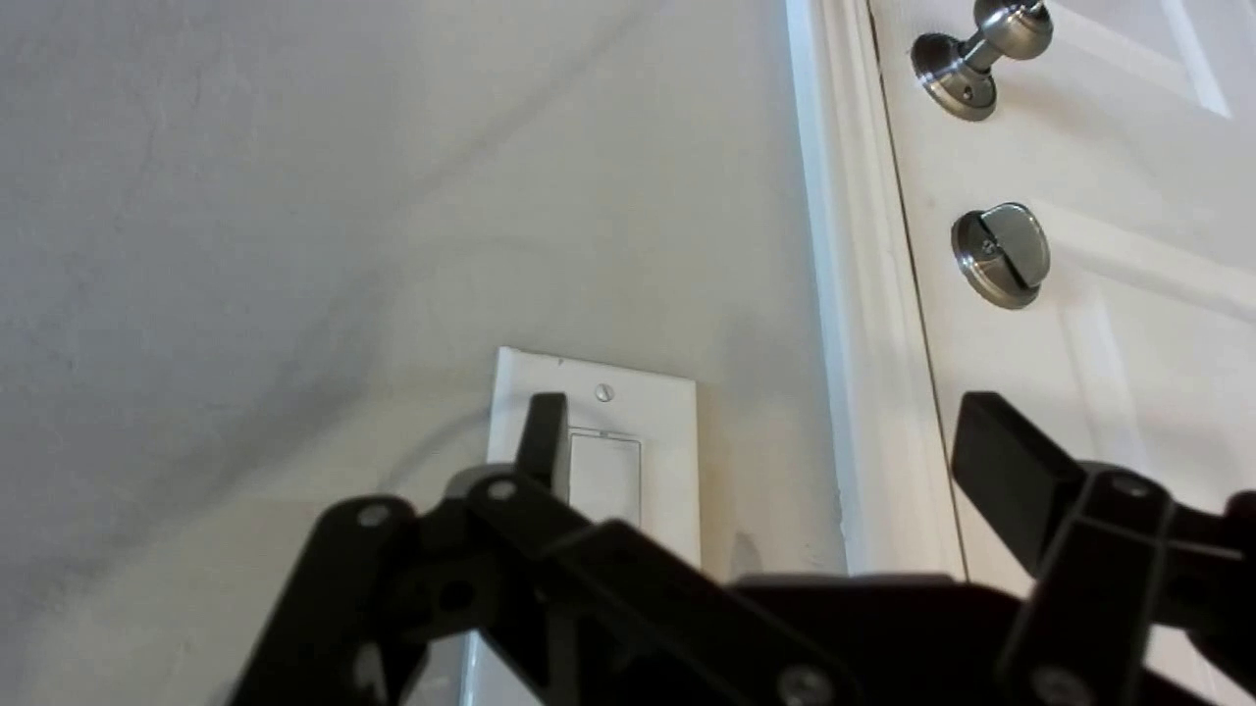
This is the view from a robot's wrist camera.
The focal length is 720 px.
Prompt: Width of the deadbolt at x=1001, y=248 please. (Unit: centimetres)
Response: About 4.7 centimetres.

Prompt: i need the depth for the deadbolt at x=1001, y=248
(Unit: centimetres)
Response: About 40.1 centimetres.

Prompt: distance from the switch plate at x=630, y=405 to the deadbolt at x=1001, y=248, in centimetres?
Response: About 25.7 centimetres.

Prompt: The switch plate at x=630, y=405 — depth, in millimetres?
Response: About 269 millimetres.

